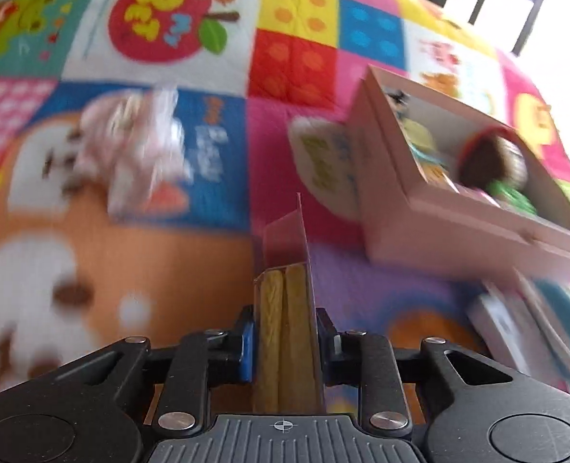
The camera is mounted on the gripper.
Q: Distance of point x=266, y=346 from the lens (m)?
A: 0.117
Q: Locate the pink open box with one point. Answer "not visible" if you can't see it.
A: x=464, y=225
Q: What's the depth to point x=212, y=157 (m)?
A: 0.258
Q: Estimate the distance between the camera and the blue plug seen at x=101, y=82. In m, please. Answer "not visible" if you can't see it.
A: not visible
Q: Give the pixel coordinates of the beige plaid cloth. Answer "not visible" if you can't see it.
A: not visible
